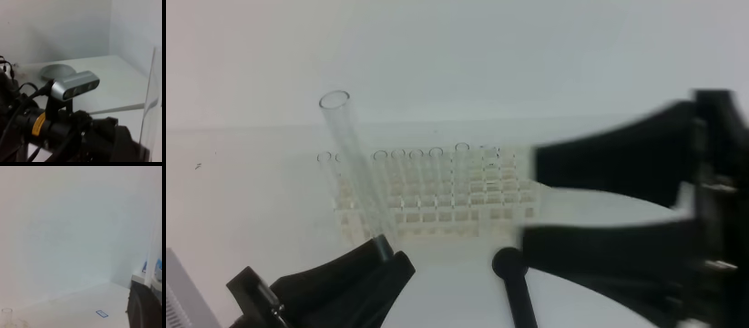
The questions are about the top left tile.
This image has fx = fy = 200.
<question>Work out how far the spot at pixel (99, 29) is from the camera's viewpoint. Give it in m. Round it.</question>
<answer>1.43 m.</answer>
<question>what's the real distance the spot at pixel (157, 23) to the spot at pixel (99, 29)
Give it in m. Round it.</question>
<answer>Approximately 0.58 m.</answer>
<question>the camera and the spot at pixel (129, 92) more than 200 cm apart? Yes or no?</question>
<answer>No.</answer>
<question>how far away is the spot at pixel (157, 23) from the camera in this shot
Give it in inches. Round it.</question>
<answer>Depth: 35 in.</answer>
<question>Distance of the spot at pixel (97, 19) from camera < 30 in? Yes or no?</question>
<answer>No.</answer>
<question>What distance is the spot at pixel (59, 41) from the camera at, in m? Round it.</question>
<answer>1.41 m.</answer>
